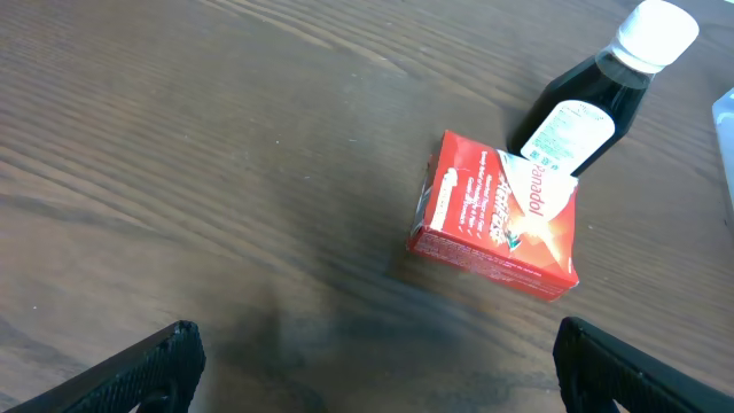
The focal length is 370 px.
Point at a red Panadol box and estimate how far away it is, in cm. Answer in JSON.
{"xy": [493, 227], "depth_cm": 19.4}
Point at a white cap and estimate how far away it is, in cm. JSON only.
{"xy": [658, 30], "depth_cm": 17.4}
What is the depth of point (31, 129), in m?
0.209
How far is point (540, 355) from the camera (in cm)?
8.7
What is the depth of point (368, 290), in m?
0.198
